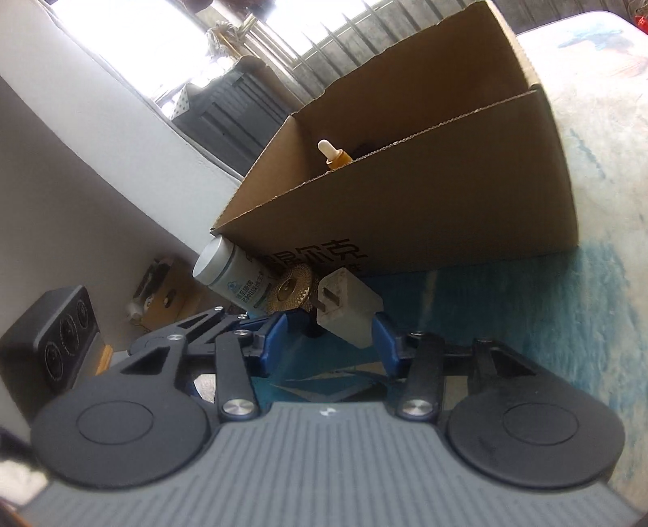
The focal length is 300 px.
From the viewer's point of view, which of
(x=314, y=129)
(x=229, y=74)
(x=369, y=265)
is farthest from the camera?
(x=229, y=74)

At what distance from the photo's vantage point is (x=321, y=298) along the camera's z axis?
0.769 feet

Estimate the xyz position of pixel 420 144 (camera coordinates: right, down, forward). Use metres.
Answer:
(0.044, -0.053, 0.137)

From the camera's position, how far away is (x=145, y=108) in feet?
2.781

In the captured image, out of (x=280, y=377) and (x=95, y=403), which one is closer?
(x=95, y=403)

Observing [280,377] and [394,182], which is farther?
[280,377]

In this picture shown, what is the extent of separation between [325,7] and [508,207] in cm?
194.2

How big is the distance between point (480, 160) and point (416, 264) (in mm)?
120

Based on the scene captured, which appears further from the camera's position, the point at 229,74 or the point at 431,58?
the point at 229,74

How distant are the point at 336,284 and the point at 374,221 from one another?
59mm

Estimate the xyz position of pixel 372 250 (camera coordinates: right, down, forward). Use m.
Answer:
(0.034, -0.003, 0.241)

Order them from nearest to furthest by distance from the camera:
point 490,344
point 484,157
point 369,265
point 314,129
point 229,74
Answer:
point 490,344
point 484,157
point 369,265
point 314,129
point 229,74

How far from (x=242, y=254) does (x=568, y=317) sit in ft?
0.958

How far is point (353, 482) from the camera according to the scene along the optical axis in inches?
1.63

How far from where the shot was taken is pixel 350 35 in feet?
5.048

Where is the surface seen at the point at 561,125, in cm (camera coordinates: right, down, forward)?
(21.9, -12.1, 20.8)

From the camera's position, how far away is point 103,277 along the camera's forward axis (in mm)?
1231

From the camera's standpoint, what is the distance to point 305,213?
0.225 m

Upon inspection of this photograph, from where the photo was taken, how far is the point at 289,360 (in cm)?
29.8

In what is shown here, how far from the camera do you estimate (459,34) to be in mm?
235

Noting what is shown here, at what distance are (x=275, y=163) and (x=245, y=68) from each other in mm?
1114

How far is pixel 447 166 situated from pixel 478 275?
0.099 m

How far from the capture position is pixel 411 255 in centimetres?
23.0
